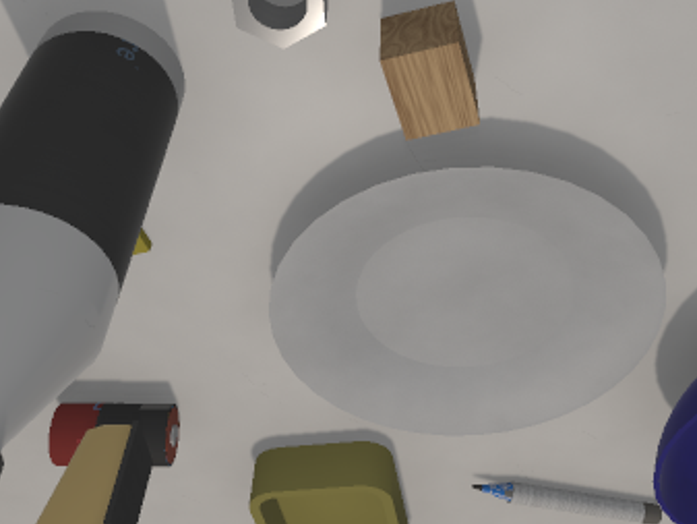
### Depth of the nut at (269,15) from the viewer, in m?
0.321 meters

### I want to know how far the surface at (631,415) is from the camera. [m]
0.498 meters

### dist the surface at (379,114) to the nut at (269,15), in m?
0.065 meters

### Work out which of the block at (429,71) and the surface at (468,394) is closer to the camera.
The block at (429,71)

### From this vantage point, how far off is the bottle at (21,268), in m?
0.242 meters

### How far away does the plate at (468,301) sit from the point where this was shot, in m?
0.431 meters

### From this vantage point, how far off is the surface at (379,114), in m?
0.360 meters

